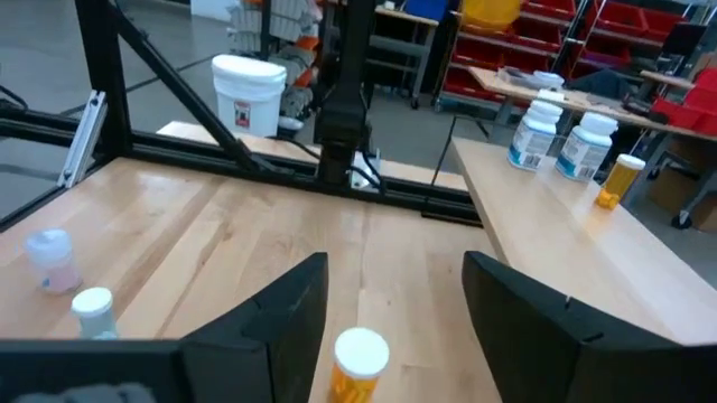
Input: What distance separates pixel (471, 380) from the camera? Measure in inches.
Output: 14.3
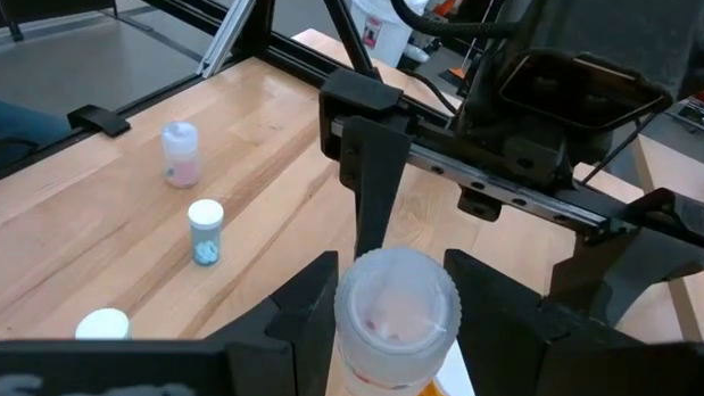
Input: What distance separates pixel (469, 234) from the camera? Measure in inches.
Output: 17.5
